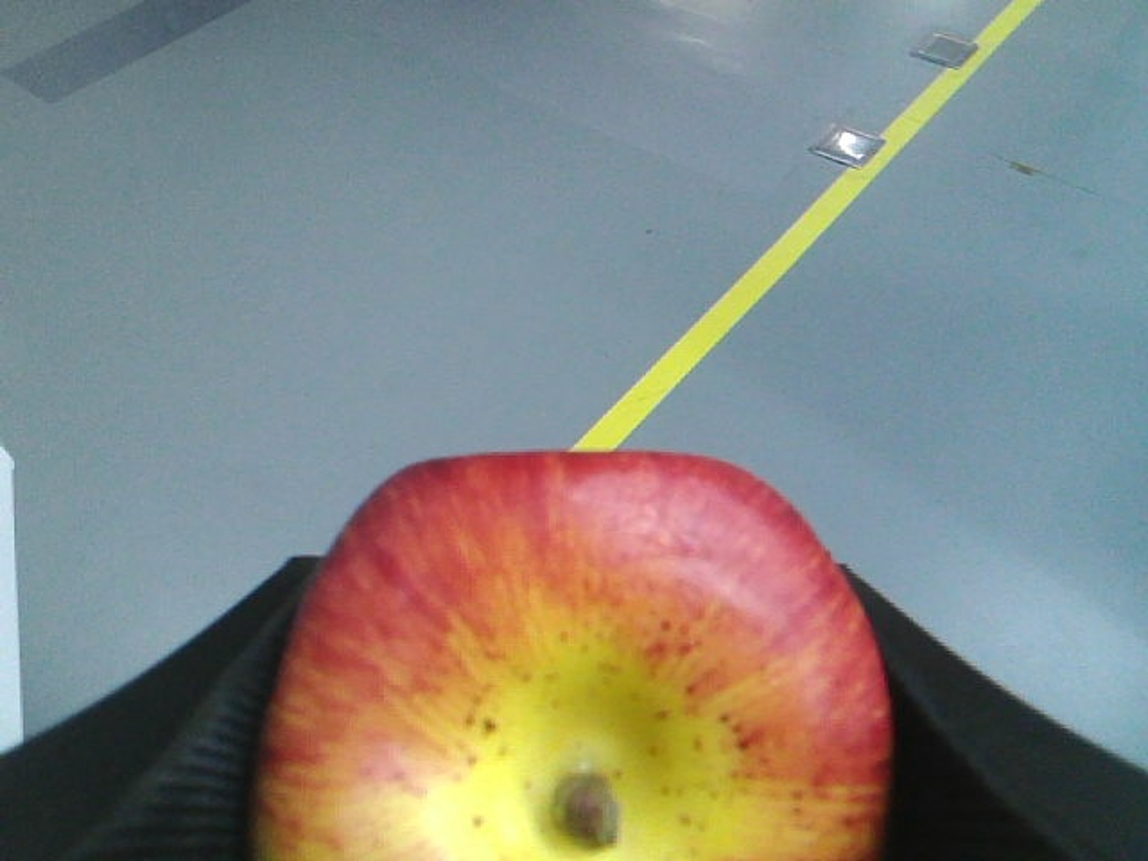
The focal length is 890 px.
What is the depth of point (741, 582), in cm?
9.0
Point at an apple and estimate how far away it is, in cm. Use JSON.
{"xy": [560, 655], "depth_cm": 8.7}
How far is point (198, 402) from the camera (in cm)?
147.4
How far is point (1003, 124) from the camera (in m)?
1.828
